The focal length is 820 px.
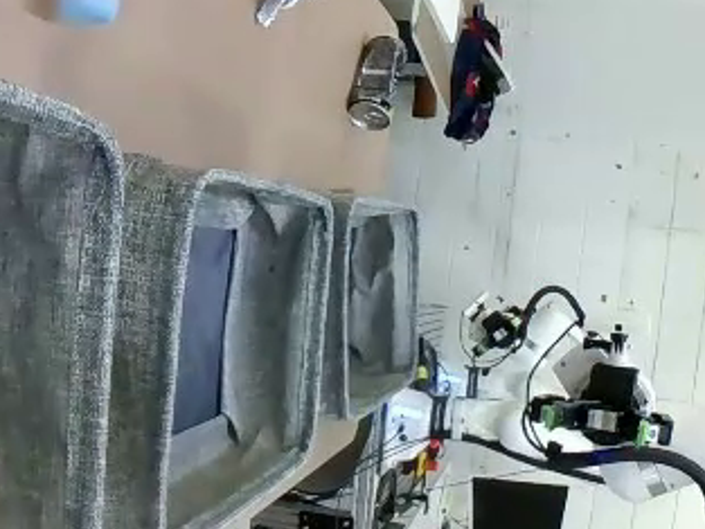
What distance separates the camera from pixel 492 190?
12.653 ft

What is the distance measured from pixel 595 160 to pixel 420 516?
2.035 meters

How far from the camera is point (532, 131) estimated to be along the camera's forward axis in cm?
382.7

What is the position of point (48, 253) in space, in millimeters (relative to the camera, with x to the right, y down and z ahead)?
(-134, -7, 343)

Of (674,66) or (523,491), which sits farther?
(674,66)

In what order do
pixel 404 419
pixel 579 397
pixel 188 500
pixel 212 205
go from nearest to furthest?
pixel 188 500 < pixel 212 205 < pixel 579 397 < pixel 404 419

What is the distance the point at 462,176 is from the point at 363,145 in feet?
9.530

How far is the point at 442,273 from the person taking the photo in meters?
3.893

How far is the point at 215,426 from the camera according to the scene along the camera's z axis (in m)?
0.657

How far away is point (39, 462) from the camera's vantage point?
0.346 m

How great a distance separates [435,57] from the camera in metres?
2.276

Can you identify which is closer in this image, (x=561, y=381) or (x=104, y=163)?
(x=104, y=163)

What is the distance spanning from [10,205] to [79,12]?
10.9 cm

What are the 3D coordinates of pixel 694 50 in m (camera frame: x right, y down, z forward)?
(1.634, -1.073, 3.644)

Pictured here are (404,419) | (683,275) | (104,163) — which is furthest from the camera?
(683,275)

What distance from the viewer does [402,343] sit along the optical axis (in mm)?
1034

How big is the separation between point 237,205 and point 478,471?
2.654m

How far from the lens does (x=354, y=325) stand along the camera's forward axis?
3.382 feet

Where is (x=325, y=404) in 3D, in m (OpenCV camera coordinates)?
(-0.027, 0.133, 0.775)

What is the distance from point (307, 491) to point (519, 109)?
2679mm

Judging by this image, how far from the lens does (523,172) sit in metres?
3.829

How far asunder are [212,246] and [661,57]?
358.6 cm

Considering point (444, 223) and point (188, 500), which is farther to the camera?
point (444, 223)
